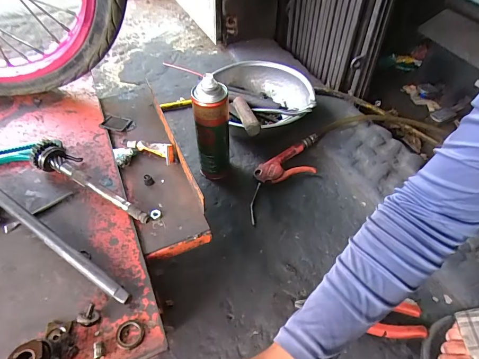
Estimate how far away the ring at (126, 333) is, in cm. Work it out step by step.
Endpoints: (130, 320), (130, 350)
Actual size ≈ 3.0 cm
Size in pixels = 350 − 320 = 30 px
Focal length ≈ 320 px
Depth = focal length × actual size / size in pixels = 320 × 3.0 / 30 = 32.0 cm
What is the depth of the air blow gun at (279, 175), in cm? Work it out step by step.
Endpoints: (316, 133), (253, 225)
Actual size ≈ 23.7 cm
Size in pixels = √((316 − 253)² + (225 − 133)²) = 112 px
Depth = focal length × actual size / size in pixels = 320 × 23.7 / 112 = 67.7 cm
